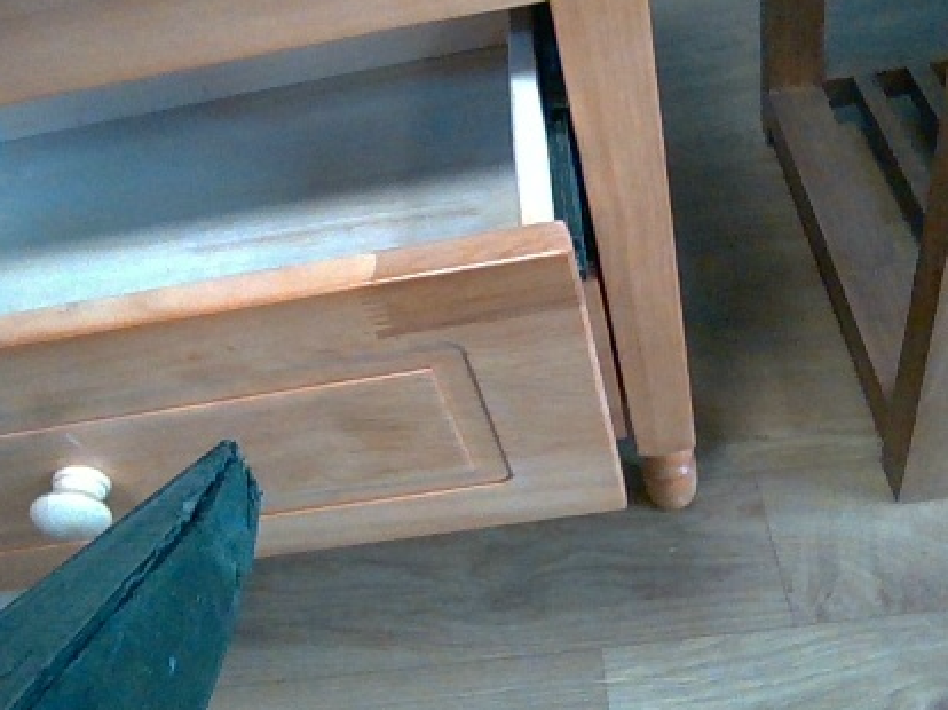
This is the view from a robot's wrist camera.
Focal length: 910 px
<question>How far does the hand have to reach forward to get level with the drawer at (46, 342)? Reply in plain English.</question>
<answer>It's 14.5 centimetres.</answer>
<question>Where's the drawer at (46, 342) relative to the claw, left or right? Reply in plain English.</question>
<answer>Looks like left.</answer>
